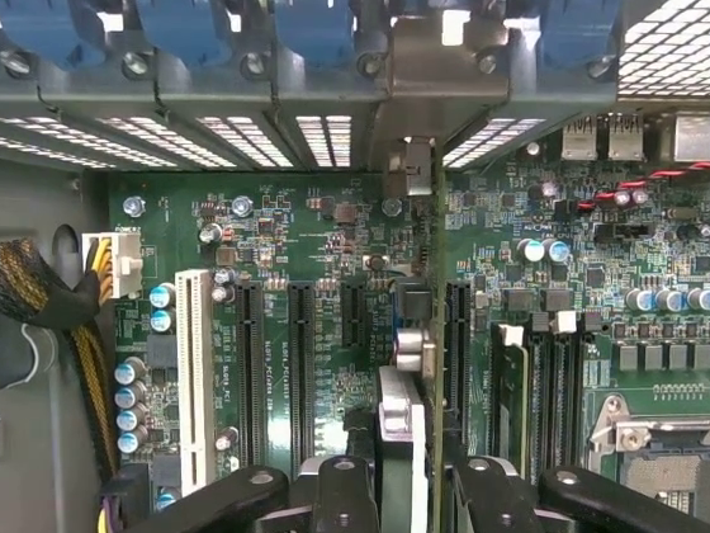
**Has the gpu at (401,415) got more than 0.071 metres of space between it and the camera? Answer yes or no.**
yes

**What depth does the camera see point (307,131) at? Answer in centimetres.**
Roughly 11.7 centimetres from the viewpoint.

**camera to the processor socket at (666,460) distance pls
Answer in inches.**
8.0 inches.

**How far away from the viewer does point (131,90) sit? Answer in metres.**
About 0.088 metres from the camera.

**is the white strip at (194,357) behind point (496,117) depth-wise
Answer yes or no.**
yes

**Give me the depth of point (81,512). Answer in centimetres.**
I'd estimate 19.0 centimetres.

